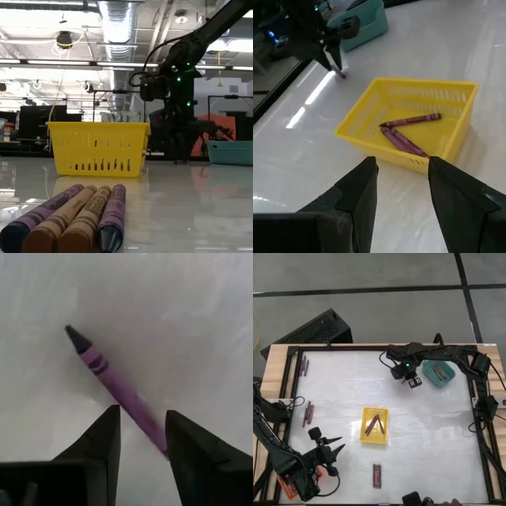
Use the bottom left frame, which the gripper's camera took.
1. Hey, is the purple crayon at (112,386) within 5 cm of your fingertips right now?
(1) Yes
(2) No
1
